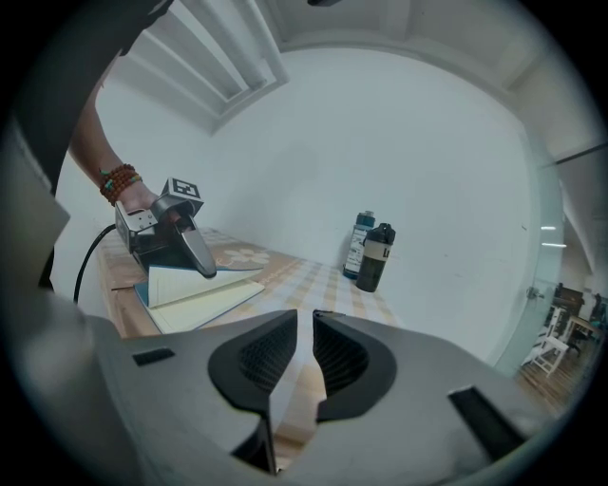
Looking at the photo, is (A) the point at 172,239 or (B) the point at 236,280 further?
(B) the point at 236,280

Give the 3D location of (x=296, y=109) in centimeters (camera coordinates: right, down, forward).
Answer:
(-5.0, -76.1, 66.0)

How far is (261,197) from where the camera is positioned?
720 millimetres

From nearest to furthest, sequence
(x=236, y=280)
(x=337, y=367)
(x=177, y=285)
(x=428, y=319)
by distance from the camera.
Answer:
(x=337, y=367) < (x=177, y=285) < (x=236, y=280) < (x=428, y=319)

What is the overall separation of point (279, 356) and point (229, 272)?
0.190 meters

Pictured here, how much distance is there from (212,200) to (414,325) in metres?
1.360

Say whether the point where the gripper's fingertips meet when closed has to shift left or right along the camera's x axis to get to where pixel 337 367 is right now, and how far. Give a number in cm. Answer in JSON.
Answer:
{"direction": "right", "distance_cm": 2.7}

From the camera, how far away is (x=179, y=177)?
0.700 meters

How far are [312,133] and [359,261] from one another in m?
0.675

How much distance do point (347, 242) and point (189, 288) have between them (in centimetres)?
58.7

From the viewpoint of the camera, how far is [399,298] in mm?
578

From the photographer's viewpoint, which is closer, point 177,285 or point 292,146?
point 177,285

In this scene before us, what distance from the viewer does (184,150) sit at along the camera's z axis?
67.2 cm

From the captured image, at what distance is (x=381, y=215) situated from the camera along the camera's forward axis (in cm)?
59.3

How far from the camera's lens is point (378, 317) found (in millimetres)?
265

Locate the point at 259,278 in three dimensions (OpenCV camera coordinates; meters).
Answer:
(-0.117, 0.099, 0.350)

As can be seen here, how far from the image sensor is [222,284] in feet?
0.727

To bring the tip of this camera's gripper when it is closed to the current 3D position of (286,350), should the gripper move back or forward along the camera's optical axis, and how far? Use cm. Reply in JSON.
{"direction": "back", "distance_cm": 2.0}

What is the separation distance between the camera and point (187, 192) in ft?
0.656

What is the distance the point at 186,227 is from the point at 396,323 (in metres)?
0.428

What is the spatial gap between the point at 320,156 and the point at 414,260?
669mm

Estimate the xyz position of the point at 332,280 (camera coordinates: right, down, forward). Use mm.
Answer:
(87, 133, 455)

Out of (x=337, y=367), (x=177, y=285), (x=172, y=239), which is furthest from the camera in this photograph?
(x=172, y=239)

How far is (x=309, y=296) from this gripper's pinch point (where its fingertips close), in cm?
22.2

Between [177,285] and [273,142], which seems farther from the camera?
[273,142]

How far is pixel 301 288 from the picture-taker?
0.352 metres

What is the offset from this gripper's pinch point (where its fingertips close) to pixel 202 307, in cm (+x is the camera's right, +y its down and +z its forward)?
(-15.4, 5.3, 7.8)
